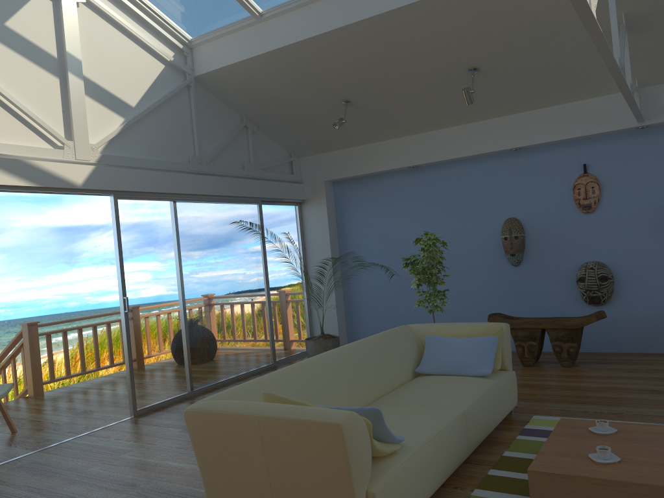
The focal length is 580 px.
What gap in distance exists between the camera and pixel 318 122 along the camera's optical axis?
21.8ft

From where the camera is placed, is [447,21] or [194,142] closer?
[447,21]

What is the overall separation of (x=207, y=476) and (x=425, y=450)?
3.38ft

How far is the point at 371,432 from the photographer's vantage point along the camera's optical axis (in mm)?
2407

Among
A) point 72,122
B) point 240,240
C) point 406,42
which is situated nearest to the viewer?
point 72,122

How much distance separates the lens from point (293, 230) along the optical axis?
7.42 metres

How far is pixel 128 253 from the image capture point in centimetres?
516

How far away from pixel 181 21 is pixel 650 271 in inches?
206

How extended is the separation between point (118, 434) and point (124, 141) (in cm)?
257

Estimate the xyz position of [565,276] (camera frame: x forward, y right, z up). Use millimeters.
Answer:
(6052, 2460, -290)

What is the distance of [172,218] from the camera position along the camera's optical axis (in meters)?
5.65

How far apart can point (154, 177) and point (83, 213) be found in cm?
659

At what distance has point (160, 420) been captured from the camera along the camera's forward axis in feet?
16.0

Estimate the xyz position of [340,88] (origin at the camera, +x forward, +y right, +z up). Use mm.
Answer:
(5948, 91, 1660)

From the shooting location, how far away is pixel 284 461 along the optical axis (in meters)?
2.39

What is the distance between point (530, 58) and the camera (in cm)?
519

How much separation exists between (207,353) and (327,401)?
2.96 meters

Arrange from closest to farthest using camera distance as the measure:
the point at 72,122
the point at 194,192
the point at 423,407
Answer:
the point at 423,407
the point at 72,122
the point at 194,192

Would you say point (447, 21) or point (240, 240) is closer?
point (447, 21)

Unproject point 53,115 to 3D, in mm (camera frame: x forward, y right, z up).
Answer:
(4694, -2273, 1088)

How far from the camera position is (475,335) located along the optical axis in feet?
13.5

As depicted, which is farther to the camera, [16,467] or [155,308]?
[155,308]

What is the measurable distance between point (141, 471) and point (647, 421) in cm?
328
